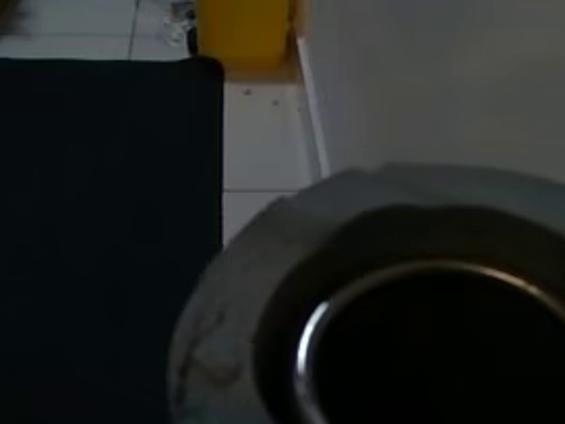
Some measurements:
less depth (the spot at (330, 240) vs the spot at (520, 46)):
spot at (330, 240)
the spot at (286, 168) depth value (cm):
140.0
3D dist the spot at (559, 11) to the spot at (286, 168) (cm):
94.8
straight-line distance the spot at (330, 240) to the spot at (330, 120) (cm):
117.9
